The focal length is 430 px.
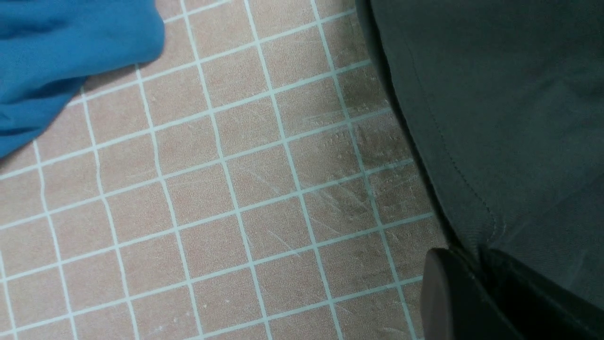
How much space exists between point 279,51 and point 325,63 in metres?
0.036

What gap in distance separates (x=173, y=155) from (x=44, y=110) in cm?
10.7

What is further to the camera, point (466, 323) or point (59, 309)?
point (59, 309)

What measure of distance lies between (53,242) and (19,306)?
0.056 m

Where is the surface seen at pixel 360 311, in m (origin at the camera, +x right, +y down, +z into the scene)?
(0.039, 0.094, 0.293)

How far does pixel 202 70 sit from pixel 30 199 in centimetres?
16.8

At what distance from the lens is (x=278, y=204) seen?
0.308 metres

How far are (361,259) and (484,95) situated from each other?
5.26 inches

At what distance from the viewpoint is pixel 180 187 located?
319mm

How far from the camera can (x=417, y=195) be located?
295 mm

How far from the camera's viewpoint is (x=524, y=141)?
259mm

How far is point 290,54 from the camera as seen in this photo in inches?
12.53

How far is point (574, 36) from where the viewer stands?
26.8 cm

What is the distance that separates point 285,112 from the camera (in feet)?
1.031

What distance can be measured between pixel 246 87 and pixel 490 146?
6.86 inches

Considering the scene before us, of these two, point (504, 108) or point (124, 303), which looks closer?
point (504, 108)

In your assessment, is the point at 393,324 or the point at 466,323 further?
the point at 393,324

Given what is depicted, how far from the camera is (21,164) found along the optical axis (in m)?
0.339

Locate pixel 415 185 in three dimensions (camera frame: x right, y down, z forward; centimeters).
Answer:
(7.8, 0.7, 29.6)

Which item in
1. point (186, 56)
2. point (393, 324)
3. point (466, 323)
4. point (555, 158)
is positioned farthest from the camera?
point (186, 56)

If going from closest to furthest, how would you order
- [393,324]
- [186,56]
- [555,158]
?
[555,158] < [393,324] < [186,56]

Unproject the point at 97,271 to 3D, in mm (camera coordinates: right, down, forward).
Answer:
(-154, 72, 322)

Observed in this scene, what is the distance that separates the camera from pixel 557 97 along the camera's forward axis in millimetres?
265
